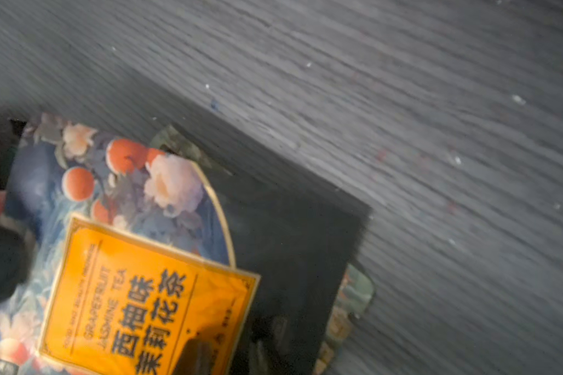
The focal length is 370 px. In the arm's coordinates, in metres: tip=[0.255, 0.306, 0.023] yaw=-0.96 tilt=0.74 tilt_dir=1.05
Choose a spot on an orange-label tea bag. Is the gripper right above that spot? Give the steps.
Orange-label tea bag: at (139, 298)
Going straight down, the gripper lands at: (242, 355)
Offset right in the image ~ -0.019 m
Offset up in the image ~ 0.015 m
Image right, in the arm's axes = (cos(yaw), sin(yaw)) = (cos(-0.96), sin(-0.96)) = (0.574, -0.819)
Image up, in the arm's axes = (-sin(yaw), cos(yaw)) = (0.819, 0.574)
Move = offset right * image right + offset up * image up = -0.019 * (0.574, -0.819) + 0.015 * (0.819, 0.574) = (0.001, 0.024) m
Target = tip + move = (0.255, 0.306) + (0.001, 0.024) = (0.256, 0.330) m
Distance to move = sqrt(0.001**2 + 0.024**2) = 0.024 m
Lined up (within 0.02 m)? 0.024 >= 0.02, so no
